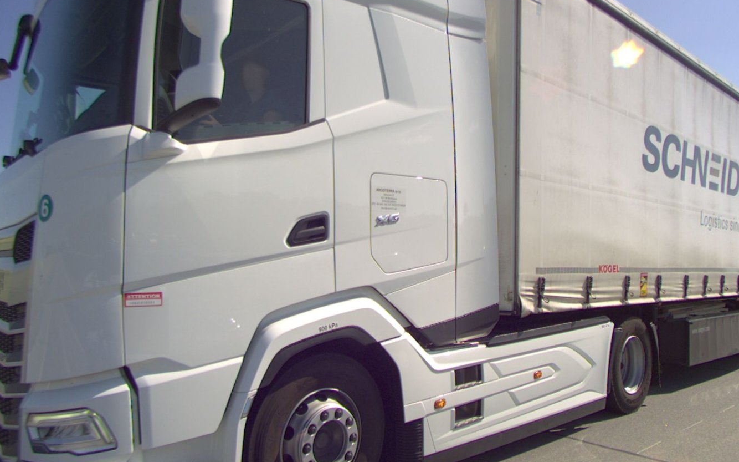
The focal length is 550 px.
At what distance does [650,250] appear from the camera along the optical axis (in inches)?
231

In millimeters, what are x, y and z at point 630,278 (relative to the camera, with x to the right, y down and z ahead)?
(2638, 462, 5603)

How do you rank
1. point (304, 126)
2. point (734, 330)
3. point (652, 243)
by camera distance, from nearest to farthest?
point (304, 126) → point (652, 243) → point (734, 330)

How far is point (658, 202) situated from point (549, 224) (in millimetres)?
2234

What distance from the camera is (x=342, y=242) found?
10.7ft

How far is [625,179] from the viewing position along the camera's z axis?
220 inches

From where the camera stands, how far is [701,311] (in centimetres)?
776

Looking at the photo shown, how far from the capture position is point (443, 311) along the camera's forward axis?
155 inches

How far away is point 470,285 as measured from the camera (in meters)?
4.02

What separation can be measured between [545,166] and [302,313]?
2594 mm

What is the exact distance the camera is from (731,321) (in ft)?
24.5

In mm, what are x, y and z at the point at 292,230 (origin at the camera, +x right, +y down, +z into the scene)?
(-425, -1, 3031)

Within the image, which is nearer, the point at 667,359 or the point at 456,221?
the point at 456,221

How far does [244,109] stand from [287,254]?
772 millimetres

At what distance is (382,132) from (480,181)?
1009mm

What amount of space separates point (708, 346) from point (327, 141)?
20.9 ft

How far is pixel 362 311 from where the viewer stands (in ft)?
11.2

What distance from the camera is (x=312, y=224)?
3.12 m

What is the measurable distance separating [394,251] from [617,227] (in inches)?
117

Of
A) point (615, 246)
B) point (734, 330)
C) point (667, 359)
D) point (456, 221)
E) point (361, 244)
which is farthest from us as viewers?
point (734, 330)

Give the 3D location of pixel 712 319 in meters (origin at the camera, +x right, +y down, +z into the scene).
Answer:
(4.51, 1.12, 7.25)

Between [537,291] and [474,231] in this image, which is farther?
[537,291]

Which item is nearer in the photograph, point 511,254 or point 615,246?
point 511,254
